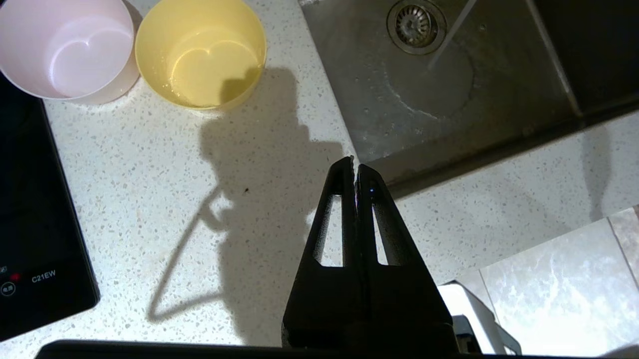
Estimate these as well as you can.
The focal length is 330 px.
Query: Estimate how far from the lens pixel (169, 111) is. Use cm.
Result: around 33.8 cm
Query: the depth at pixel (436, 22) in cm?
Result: around 63.5 cm
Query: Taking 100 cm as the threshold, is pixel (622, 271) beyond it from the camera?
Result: yes
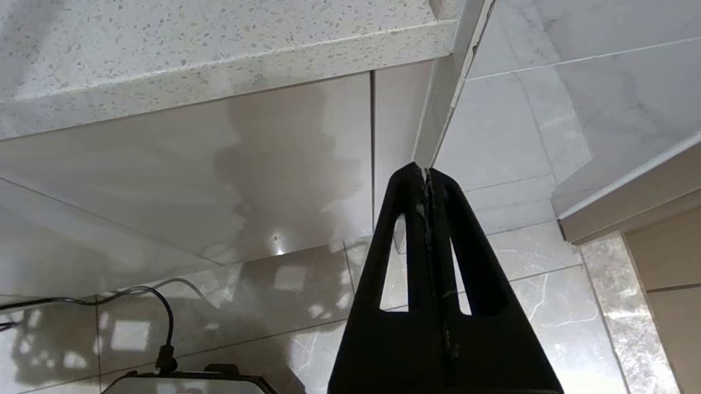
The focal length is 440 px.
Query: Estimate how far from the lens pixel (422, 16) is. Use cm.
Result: around 27.4 cm
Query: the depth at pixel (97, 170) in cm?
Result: around 46.2 cm
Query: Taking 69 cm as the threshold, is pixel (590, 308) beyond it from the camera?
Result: yes
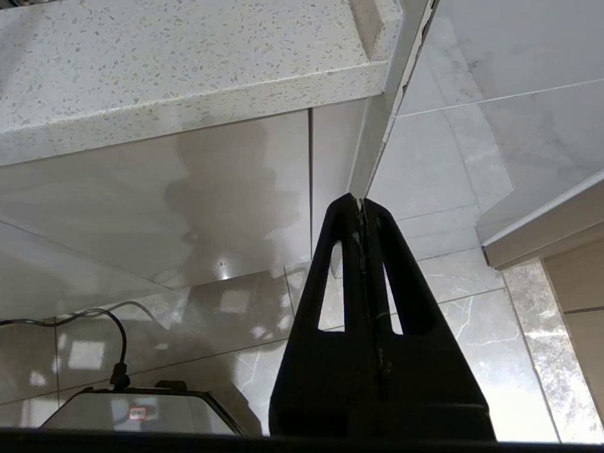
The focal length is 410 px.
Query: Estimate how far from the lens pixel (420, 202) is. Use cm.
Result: around 63.1 cm
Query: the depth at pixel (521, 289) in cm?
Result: around 107.1 cm
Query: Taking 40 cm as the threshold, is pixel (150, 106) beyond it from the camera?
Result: no
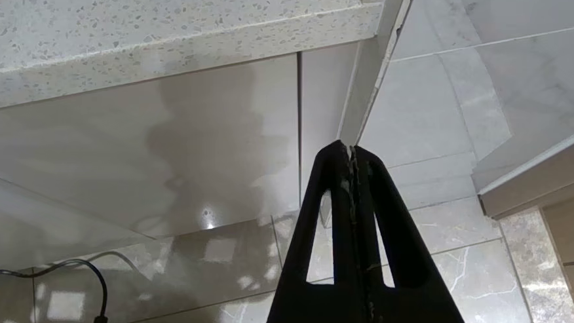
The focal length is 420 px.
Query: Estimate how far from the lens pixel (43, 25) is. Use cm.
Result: around 27.6 cm
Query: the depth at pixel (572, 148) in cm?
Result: around 74.2 cm
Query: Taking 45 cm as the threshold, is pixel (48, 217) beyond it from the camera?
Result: yes
